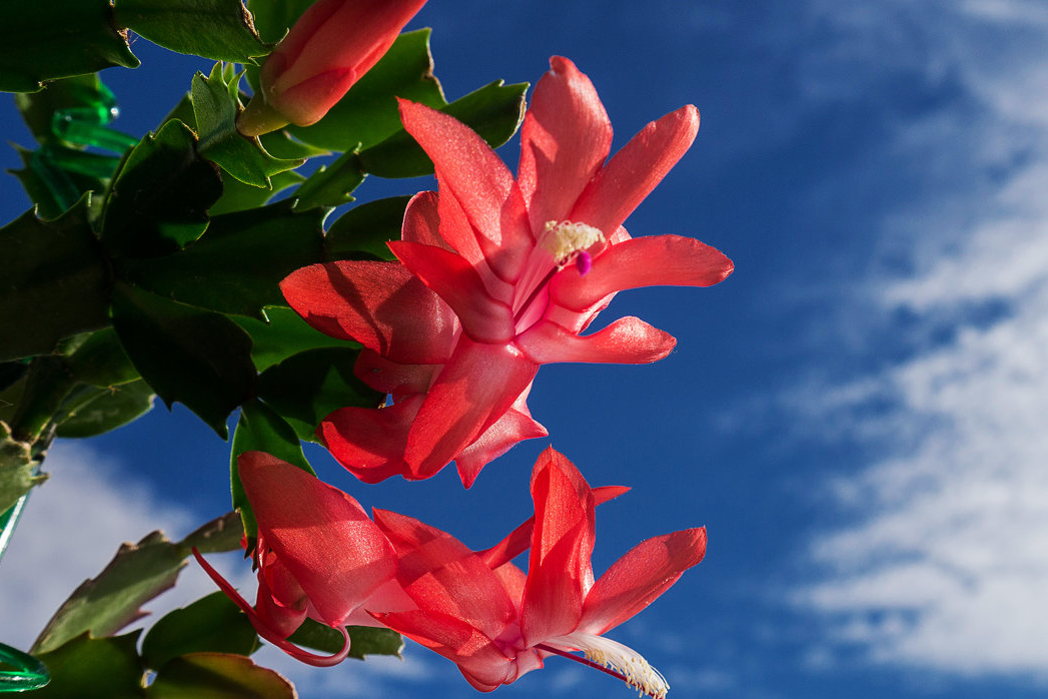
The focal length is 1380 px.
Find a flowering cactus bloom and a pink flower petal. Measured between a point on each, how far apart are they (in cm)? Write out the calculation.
Flowering cactus bloom: at (499, 280), depth ≈ 17.9 cm
Pink flower petal: at (558, 548), depth ≈ 18.6 cm
Difference in the image plane ≈ 3.6 cm
Depth difference = 18.6 - 17.9 = 0.7 cm
Total distance = √(difference in the image plane² + depth difference²) = √(3.6² + 0.7²) = 3.7 cm
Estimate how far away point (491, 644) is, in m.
0.187
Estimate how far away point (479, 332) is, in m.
0.177
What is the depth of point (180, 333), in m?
0.210
